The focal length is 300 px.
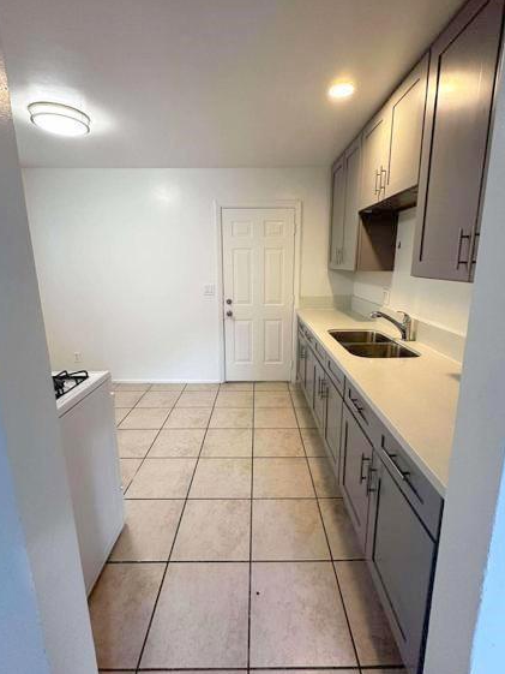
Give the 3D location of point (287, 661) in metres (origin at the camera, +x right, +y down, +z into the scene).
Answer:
(0.13, 1.21, 1.17)

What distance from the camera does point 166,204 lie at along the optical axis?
3.23m

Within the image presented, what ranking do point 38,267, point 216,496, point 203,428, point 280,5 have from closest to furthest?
point 280,5 → point 216,496 → point 203,428 → point 38,267

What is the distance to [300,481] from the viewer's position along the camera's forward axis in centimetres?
207

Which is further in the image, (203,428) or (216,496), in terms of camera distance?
(203,428)

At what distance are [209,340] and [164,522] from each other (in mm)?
2102

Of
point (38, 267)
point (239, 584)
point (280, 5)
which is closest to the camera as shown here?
point (280, 5)

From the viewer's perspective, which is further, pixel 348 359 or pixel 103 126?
pixel 103 126

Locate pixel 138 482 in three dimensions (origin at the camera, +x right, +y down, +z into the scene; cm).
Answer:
(-79, 100, 212)

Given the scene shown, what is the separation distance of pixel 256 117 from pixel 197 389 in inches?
109

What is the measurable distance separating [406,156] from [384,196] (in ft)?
0.97

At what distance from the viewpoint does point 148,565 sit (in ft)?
5.08

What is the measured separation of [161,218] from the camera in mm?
3267

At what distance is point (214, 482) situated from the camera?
2.08 metres

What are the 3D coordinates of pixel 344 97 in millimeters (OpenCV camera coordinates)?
(569, -1474, 1732)

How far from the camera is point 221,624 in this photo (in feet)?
4.24

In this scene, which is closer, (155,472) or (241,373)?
(155,472)

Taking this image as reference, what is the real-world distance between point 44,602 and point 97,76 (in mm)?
2210

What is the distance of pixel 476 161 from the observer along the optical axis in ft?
3.34

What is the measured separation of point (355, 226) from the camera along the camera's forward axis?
2.37 meters

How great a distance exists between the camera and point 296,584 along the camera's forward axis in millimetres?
1430

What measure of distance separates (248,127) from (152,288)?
2.02 m

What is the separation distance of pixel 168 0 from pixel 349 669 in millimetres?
2620
